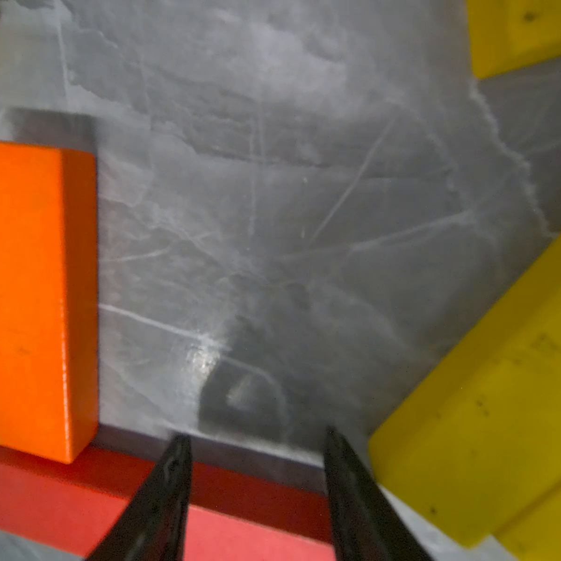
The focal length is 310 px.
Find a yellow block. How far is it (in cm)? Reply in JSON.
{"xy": [522, 32], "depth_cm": 5.7}
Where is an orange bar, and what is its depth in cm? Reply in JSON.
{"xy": [33, 185], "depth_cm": 8.1}
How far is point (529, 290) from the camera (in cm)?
7.3
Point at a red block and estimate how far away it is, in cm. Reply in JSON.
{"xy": [54, 503], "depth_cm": 10.4}
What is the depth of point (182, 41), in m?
0.08
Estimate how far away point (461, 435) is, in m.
0.07
